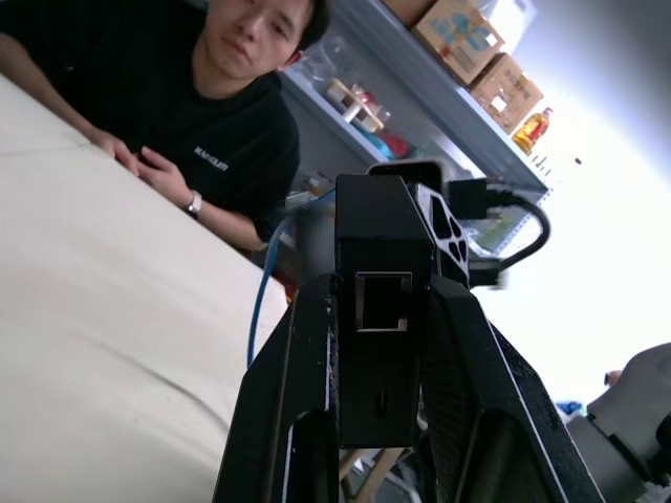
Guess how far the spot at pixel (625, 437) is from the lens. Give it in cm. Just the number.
28.0

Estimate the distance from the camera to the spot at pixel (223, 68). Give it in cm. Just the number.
75.8

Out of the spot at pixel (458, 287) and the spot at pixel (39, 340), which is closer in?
spot at pixel (458, 287)

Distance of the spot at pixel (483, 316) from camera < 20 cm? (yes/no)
yes

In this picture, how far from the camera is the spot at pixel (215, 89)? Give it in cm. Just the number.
80.2

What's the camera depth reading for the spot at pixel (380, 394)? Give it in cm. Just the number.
9.7

